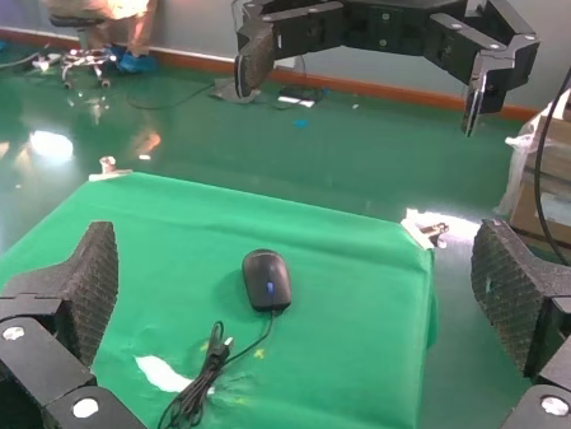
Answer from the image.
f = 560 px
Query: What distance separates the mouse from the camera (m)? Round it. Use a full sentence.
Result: The photo places the mouse at a depth of 0.7 m.
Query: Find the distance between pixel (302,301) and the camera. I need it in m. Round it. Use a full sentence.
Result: The distance from the camera to pixel (302,301) comes out to 0.7 m.
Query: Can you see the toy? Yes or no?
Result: No
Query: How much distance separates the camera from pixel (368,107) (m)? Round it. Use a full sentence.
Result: The photo places pixel (368,107) at a depth of 3.1 m.
